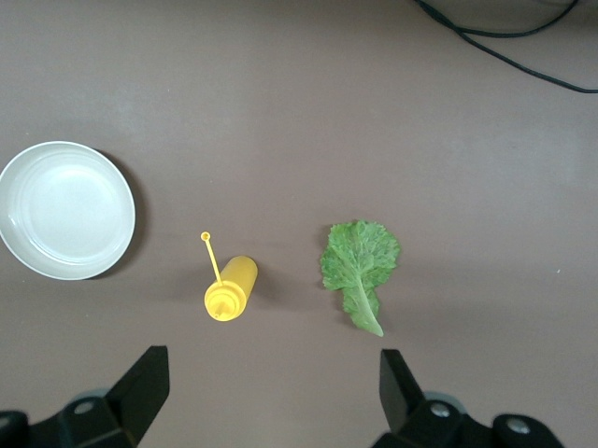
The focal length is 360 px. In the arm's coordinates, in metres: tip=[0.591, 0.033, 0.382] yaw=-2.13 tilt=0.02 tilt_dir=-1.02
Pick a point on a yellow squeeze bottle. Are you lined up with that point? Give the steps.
Yellow squeeze bottle: at (227, 296)
Spot straight below the gripper: (289, 240)
Offset right in the image ≈ -0.067 m
Offset up in the image ≈ -0.040 m
Image right, in the arm's axes = (cos(yaw), sin(yaw)) = (cos(-2.13), sin(-2.13)) = (-0.531, -0.848)
Image up, in the arm's axes = (-sin(yaw), cos(yaw)) = (0.848, -0.531)
Move = offset right × image right + offset up × image up = -0.067 × (-0.531, -0.848) + (-0.040) × (0.848, -0.531) = (0.002, 0.078) m
Goal = tip + move = (0.591, 0.033) + (0.002, 0.078) = (0.593, 0.111) m
Length of the move = √(0.002² + 0.078²) = 0.078 m
Lined up (within 0.02 m)? 0.078 ≥ 0.02, so no
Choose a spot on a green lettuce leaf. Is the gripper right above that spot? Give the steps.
Green lettuce leaf: at (358, 261)
Spot straight below the gripper: (289, 240)
Offset right in the image ≈ 0.100 m
Offset up in the image ≈ -0.031 m
Image right, in the arm's axes = (cos(yaw), sin(yaw)) = (cos(-2.13), sin(-2.13)) = (-0.531, -0.848)
Image up, in the arm's axes = (-sin(yaw), cos(yaw)) = (0.848, -0.531)
Move = offset right × image right + offset up × image up = 0.100 × (-0.531, -0.848) + (-0.031) × (0.848, -0.531) = (-0.079, -0.068) m
Goal = tip + move = (0.591, 0.033) + (-0.079, -0.068) = (0.512, -0.035) m
Length of the move = √((-0.079)² + (-0.068)²) = 0.104 m
Lined up (within 0.02 m)? 0.104 ≥ 0.02, so no
